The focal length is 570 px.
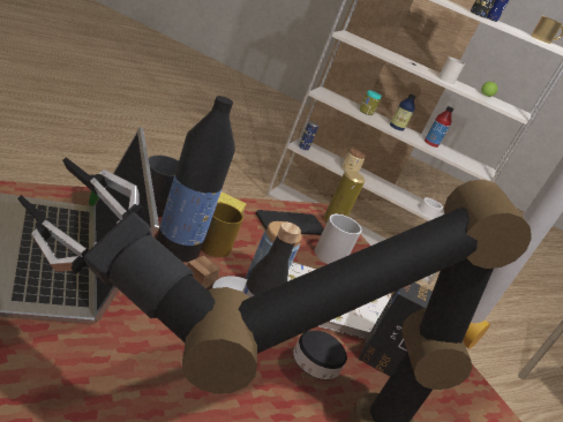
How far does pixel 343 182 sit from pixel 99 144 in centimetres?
173.5

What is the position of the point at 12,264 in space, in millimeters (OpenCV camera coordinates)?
(-424, 84, 879)

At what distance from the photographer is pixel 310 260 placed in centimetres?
123.0

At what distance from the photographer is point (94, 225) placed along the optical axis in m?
1.04

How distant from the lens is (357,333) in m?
1.06

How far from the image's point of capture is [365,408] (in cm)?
85.9

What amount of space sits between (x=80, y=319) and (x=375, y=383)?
0.49m

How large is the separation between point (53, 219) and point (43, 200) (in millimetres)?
65

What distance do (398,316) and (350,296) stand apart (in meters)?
0.37

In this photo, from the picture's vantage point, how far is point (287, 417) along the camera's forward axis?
836mm

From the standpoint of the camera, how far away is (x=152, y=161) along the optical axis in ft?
3.78

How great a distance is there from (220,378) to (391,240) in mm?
241

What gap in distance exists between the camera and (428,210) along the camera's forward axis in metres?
2.62

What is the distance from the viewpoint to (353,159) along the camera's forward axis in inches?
105.93

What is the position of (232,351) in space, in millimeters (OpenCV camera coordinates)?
(-47, 135, 548)

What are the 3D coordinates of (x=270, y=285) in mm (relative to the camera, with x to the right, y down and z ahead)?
(-16, 111, 850)

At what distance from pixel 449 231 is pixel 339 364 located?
0.37 metres

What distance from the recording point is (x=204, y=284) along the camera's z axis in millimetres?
1000
